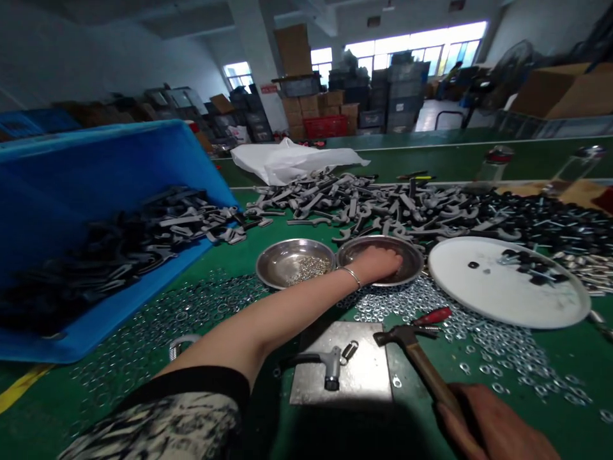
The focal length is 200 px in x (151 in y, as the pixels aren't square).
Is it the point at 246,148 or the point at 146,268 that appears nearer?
the point at 146,268

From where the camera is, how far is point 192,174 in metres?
0.655

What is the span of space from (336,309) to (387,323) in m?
0.106

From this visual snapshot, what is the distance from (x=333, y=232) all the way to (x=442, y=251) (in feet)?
1.013

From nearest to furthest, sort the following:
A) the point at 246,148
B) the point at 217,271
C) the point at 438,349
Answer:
the point at 438,349, the point at 217,271, the point at 246,148

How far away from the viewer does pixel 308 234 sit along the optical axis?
643mm

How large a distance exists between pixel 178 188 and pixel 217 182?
0.130 meters

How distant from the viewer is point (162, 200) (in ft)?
2.199

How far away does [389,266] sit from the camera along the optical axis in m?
0.368

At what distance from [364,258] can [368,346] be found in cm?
20.1

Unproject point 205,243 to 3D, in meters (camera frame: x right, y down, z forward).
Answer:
(-0.320, 0.059, 0.673)

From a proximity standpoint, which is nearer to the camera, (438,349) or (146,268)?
(438,349)

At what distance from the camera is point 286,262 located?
0.513 meters

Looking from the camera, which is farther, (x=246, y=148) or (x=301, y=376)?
(x=246, y=148)

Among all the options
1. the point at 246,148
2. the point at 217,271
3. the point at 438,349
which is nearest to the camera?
the point at 438,349

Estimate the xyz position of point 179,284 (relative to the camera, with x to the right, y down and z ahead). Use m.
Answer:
(-0.324, 0.192, 0.543)

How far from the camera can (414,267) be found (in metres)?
0.410

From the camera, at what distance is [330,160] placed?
970mm

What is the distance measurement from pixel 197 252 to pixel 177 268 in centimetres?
7.7

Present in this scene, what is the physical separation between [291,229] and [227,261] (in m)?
0.234

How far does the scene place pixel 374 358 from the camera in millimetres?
301

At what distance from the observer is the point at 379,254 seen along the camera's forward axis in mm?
406

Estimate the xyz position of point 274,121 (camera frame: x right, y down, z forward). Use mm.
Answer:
(-602, -2844, 4170)
